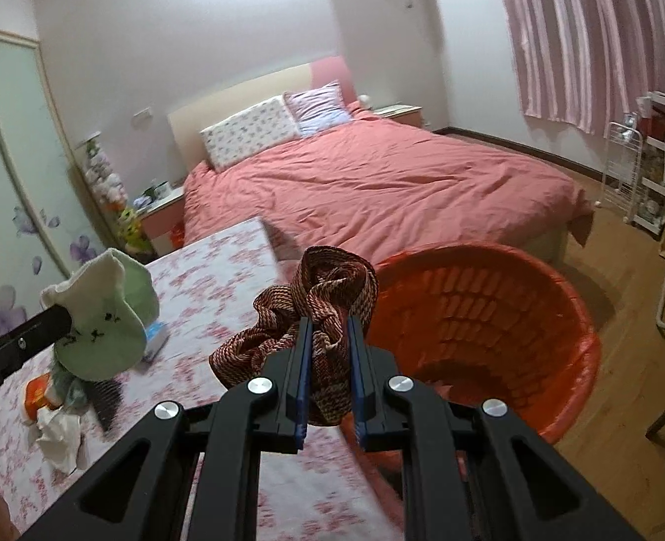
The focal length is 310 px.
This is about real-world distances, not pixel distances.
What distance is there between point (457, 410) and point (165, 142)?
255.3cm

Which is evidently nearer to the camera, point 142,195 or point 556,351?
point 556,351

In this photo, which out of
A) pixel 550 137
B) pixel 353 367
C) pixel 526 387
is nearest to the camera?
pixel 353 367

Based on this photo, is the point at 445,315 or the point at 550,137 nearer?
the point at 445,315

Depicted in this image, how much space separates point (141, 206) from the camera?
6.277 ft

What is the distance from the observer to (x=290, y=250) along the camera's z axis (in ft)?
2.098

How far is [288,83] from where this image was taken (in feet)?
6.728

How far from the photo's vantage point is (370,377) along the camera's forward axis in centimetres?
8.4

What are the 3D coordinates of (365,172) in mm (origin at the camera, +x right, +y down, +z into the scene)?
(149, -436, 1311)

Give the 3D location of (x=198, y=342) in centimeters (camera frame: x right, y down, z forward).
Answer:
(-15.7, 8.6, 32.9)

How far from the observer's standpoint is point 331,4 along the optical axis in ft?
6.088

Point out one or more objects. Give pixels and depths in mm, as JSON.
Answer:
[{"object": "orange basket", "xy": [505, 324], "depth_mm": 367}, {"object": "brown patterned cloth", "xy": [317, 304], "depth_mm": 122}]

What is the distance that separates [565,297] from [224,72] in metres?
2.502

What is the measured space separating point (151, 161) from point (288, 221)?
173.0 cm

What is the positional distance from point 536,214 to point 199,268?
0.936 m

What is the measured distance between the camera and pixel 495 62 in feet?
6.269

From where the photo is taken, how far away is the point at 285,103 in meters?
2.053

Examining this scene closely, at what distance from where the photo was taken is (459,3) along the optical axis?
5.822ft
